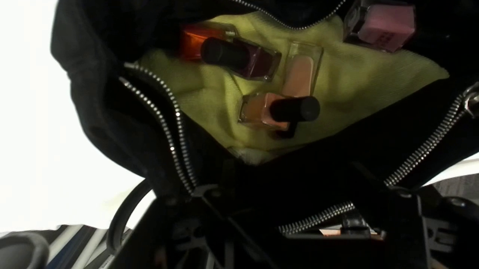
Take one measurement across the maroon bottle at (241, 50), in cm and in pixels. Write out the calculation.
Actual size ≈ 2.7 cm
Endpoints: (233, 72), (246, 39)
Apparent size = √((246 − 233)² + (72 − 39)²) = 35 px
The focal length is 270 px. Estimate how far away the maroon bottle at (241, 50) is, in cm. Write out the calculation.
Depth = focal length × actual size / apparent size = 270 × 2.7 / 35 = 20.8 cm
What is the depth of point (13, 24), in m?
0.264
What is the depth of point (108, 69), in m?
0.112
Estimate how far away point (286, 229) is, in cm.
15.9
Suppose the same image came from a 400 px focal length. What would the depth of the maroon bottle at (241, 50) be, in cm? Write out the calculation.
Depth = focal length × actual size / apparent size = 400 × 2.7 / 35 = 30.9 cm
